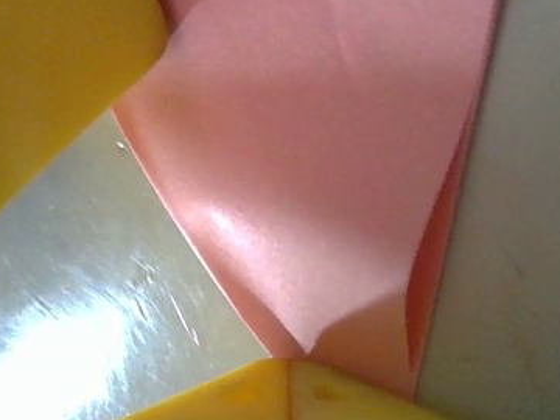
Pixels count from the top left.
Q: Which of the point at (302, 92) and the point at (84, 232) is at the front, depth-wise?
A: the point at (302, 92)
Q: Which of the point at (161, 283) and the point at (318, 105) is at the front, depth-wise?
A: the point at (318, 105)
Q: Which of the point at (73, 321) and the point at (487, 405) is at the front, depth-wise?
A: the point at (487, 405)
